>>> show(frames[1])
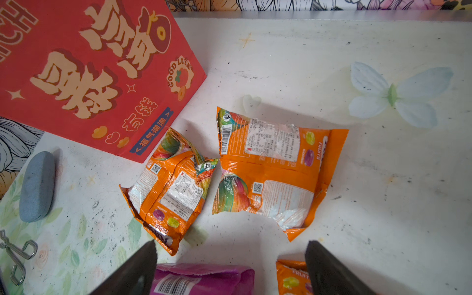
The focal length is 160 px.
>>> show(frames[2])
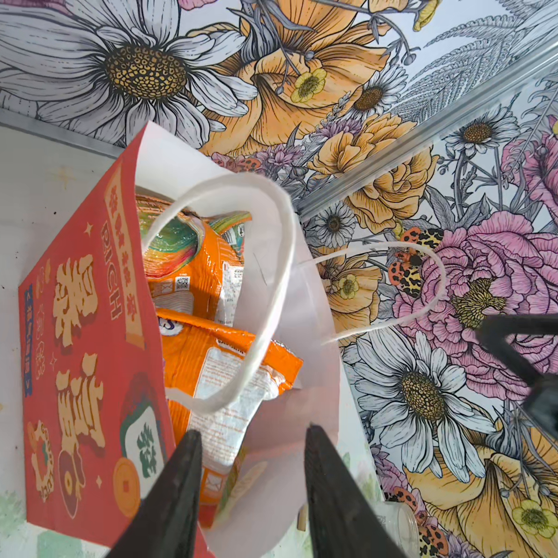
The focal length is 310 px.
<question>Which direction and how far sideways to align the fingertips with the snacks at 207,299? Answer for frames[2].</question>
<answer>left: 0.036 m</answer>
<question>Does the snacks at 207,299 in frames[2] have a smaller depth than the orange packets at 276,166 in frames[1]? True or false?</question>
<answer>false</answer>
